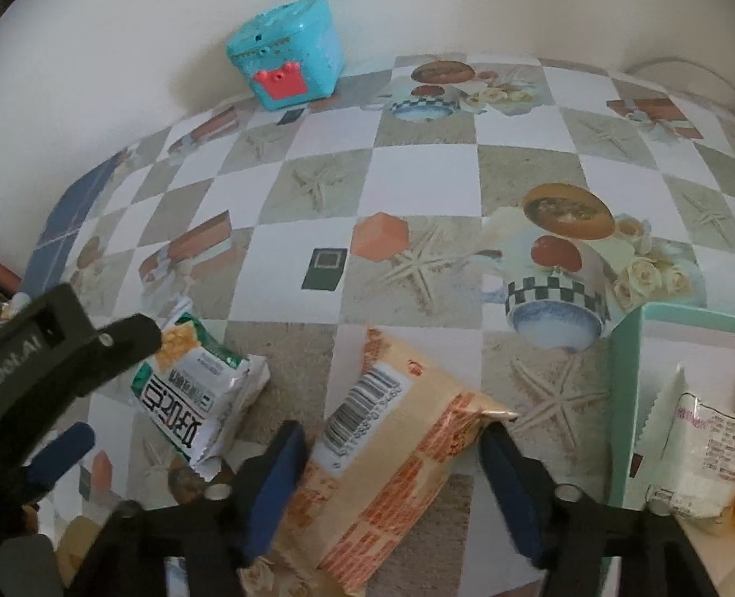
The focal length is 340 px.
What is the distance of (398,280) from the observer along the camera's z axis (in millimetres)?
160

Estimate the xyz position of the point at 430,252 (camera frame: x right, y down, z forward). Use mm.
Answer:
(31, -23, 162)

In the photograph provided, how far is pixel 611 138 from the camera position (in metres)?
0.172

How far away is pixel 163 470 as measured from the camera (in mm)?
147

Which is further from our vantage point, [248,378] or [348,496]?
[248,378]

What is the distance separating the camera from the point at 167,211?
246 millimetres

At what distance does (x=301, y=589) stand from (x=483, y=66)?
38.1cm

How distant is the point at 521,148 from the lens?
181 millimetres

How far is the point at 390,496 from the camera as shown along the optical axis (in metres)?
0.104

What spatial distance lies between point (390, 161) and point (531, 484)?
0.187 meters

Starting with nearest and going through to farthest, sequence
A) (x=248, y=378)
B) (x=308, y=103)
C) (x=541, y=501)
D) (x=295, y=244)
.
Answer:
1. (x=541, y=501)
2. (x=248, y=378)
3. (x=295, y=244)
4. (x=308, y=103)

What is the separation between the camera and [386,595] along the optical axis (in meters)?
0.098

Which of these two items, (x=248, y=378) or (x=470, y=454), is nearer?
(x=470, y=454)

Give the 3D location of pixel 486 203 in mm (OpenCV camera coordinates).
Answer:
(62, -52, 168)

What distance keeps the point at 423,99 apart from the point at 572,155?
11.8cm

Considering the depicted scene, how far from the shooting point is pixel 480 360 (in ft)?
0.439

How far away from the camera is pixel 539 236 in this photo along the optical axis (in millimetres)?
152

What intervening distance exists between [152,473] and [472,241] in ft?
0.721

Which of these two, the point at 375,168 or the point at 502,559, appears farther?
the point at 375,168

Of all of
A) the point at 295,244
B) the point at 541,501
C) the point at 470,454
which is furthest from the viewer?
the point at 295,244

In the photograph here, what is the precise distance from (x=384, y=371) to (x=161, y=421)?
10.9cm

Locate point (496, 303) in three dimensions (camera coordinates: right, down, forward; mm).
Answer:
(57, 1, 143)
